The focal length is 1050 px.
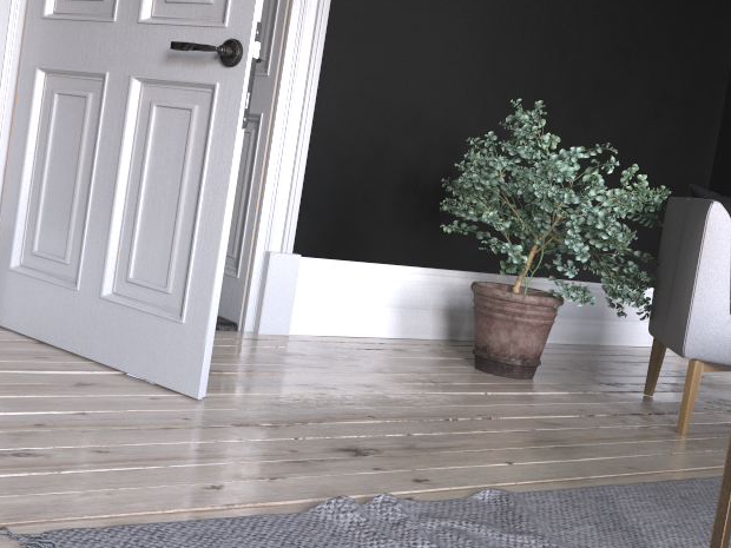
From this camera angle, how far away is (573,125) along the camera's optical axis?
526 centimetres

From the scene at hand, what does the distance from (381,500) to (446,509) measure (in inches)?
6.6

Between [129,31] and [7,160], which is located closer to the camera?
[129,31]

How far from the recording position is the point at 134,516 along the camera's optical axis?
200 centimetres

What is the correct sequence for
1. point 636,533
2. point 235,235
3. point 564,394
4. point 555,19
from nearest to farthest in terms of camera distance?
point 636,533, point 564,394, point 235,235, point 555,19

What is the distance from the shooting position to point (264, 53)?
4336 mm

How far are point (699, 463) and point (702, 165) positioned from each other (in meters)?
3.11

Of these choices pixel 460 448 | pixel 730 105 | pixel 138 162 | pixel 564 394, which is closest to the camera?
pixel 460 448

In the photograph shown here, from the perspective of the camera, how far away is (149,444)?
247cm

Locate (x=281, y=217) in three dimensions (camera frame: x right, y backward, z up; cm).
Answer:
(-35, -427, 23)

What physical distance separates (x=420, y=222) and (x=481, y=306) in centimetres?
71

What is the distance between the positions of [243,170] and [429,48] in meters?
0.99

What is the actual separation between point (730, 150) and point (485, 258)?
183cm

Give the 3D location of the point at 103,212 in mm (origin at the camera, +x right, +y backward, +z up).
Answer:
(-819, -3226, 191)

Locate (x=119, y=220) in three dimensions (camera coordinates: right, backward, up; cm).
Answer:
(-76, -320, 16)

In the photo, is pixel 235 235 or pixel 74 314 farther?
pixel 235 235

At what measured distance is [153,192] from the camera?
312cm

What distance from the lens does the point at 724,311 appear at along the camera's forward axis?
357 cm

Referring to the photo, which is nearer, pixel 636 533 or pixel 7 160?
pixel 636 533

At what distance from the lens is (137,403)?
2.83 metres

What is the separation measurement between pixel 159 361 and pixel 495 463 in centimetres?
101

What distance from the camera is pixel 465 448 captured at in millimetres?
2944

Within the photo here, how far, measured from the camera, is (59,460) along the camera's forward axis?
225 centimetres
